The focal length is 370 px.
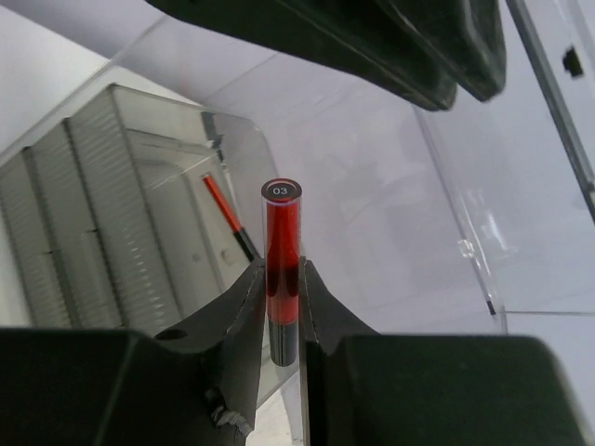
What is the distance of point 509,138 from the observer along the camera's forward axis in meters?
0.414

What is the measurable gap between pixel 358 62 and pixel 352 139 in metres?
0.424

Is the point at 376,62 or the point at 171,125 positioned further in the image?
the point at 171,125

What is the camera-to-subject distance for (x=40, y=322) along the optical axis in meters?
0.290

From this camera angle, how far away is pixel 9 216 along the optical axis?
29.8 cm

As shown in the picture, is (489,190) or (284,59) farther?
(284,59)

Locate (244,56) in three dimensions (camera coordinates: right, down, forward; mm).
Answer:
(-83, -270, 566)

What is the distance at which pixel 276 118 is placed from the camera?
1.846ft

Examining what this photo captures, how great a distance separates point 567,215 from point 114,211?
43.7 cm

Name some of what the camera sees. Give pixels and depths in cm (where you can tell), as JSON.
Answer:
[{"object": "slim red-and-black stick", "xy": [284, 242], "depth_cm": 12.4}, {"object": "clear drawer box", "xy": [112, 186]}]

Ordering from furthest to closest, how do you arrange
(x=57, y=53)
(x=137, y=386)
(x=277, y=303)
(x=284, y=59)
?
1. (x=284, y=59)
2. (x=57, y=53)
3. (x=277, y=303)
4. (x=137, y=386)

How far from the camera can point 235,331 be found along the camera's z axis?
3.06 inches

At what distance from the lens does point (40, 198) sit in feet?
0.908

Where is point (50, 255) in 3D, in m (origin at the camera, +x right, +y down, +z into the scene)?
(-0.190, 0.020, 0.277)

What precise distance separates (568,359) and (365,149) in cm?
33.1

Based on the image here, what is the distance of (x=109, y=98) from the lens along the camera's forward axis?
23.9 centimetres

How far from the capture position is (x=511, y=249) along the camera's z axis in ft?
1.344

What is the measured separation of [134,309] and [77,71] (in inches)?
12.75
